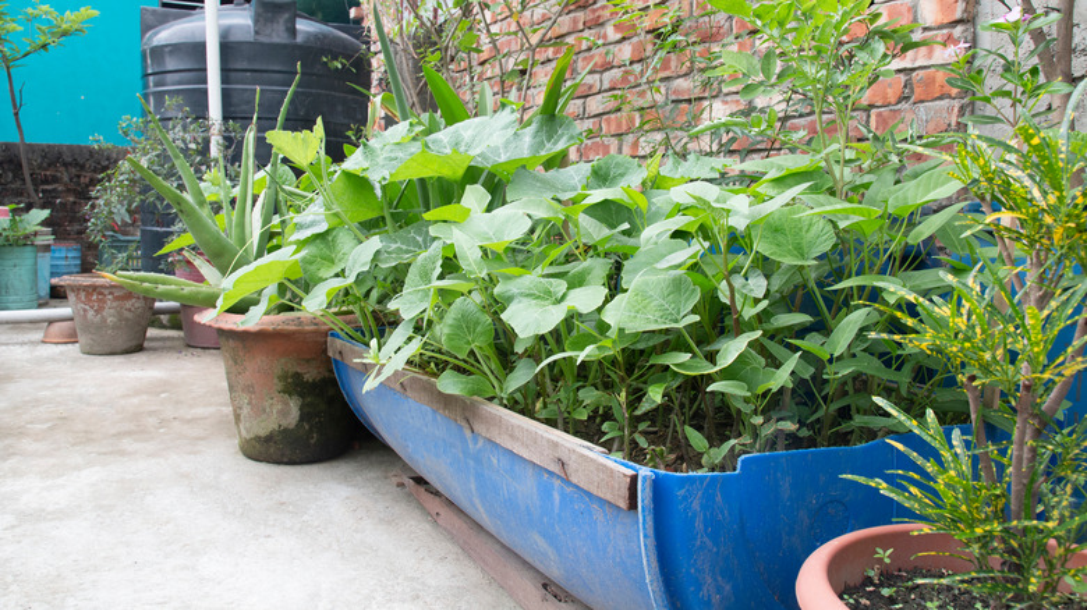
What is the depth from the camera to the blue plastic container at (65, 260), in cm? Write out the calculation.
Edges: (57, 242), (57, 277)
True span across the view ≈ 23.4 cm
Span in pixels = 277 - 242 = 35 px
Focal length ≈ 730 px
Distance = focal length × true span / span in pixels = 730 × 23.4 / 35 = 488.1 cm
